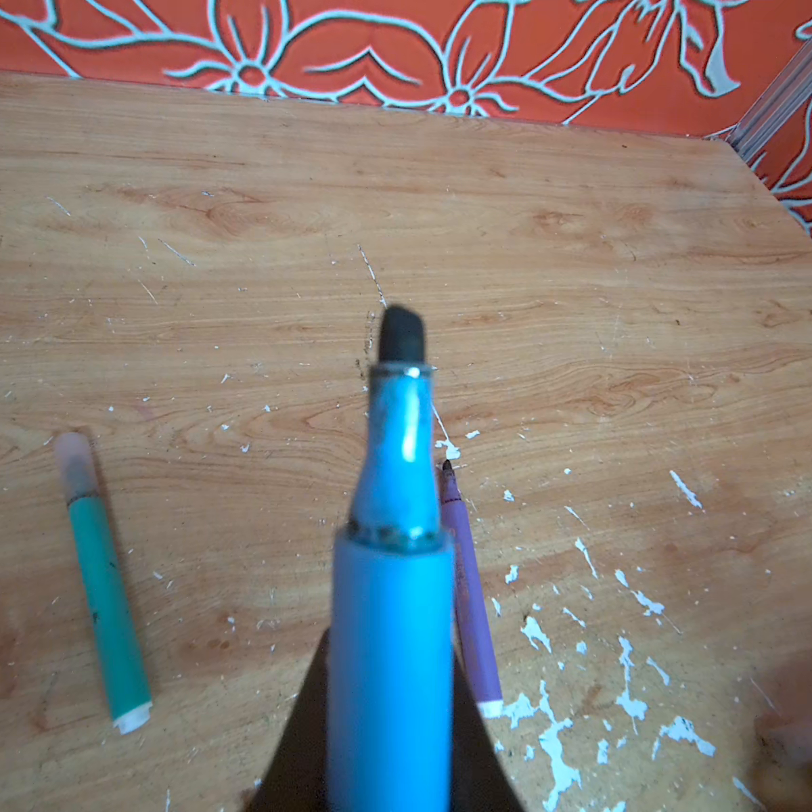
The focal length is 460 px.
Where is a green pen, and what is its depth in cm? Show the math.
Position in the image: (104, 597)
Opposite edges: (70, 432), (136, 728)
Size in pixels = sqrt((136 - 70)**2 + (728 - 432)**2) = 303 px
True size ~ 13.8 cm
Distance = focal length * true size / size in pixels = 460 * 13.8 / 303 = 21.0 cm
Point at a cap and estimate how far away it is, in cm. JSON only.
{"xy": [77, 465], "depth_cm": 23.4}
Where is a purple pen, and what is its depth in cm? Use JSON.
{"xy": [469, 597], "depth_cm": 24.1}
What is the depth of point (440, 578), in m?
0.053
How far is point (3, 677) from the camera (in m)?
0.195
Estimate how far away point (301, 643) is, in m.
0.225
